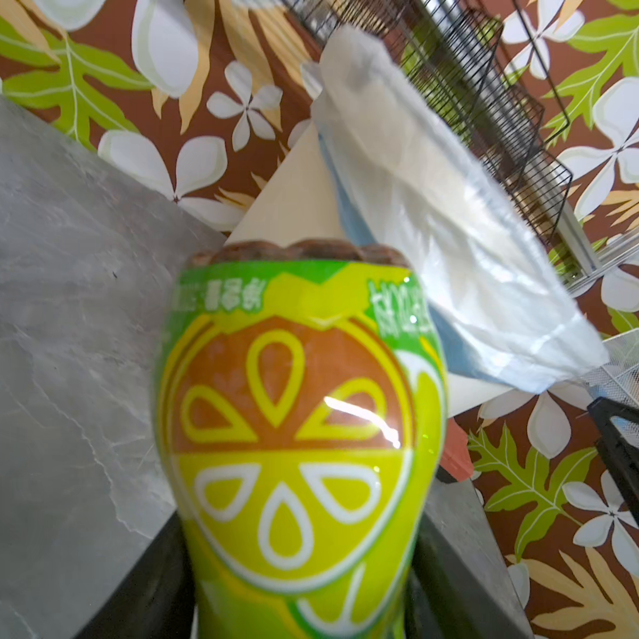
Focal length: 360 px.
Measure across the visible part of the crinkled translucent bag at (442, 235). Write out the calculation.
True size ~ 23.1 cm
Edge pixels: (322, 77), (554, 382)
Size in the image = sqrt((554 - 322)**2 + (382 - 77)**2) = 383 px
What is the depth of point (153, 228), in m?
0.46
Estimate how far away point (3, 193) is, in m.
0.34
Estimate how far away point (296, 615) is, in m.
0.06
